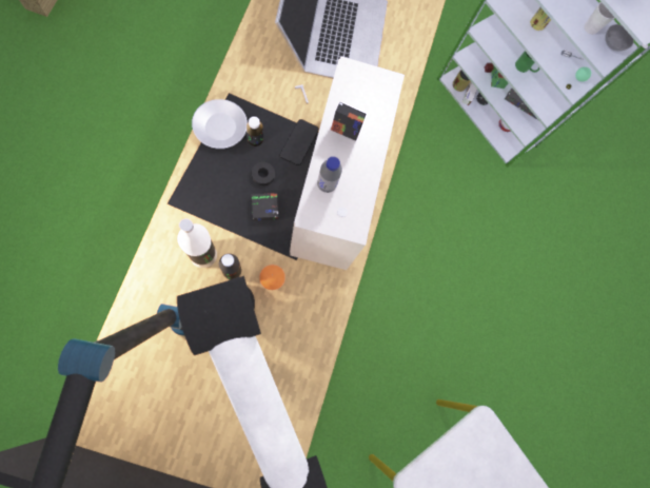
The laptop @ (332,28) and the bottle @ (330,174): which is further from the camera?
laptop
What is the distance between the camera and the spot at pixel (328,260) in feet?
4.5
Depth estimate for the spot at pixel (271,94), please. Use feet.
5.1
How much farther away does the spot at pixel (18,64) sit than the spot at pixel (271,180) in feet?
2.7
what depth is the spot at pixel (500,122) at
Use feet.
8.0
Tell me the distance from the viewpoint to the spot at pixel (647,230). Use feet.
8.0
